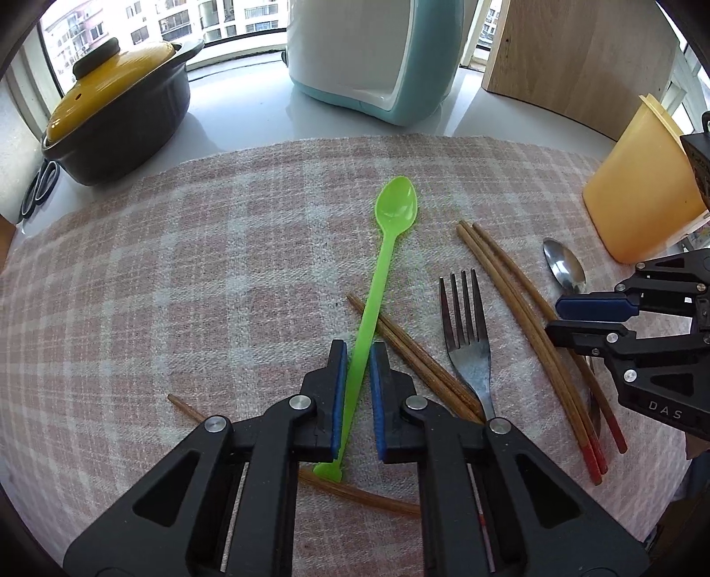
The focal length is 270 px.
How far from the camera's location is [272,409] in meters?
0.073

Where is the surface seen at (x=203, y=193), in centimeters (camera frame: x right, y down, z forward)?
(-10.2, -5.8, 15.6)

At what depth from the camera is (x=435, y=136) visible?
0.656 ft

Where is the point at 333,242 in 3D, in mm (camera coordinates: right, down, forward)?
(-12, -21, 149)

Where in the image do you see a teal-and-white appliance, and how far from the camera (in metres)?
(377,58), 0.145 metres

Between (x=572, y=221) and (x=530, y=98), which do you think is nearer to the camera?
(x=572, y=221)

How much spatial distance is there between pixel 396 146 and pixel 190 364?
0.197 meters

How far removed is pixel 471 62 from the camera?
0.297 meters

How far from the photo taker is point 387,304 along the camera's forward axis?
0.454ft

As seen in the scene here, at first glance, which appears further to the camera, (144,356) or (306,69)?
(306,69)

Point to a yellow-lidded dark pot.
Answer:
[115, 111]

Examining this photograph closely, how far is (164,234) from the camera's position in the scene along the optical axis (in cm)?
14.2

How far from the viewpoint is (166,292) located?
128 mm

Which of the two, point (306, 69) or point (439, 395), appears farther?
point (306, 69)

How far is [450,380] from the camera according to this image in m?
0.122

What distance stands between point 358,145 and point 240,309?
138 millimetres

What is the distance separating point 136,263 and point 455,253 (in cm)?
20.0

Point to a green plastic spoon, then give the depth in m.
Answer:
(377, 302), 0.133 m

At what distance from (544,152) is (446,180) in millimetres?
159

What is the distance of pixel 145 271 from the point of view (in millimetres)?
131
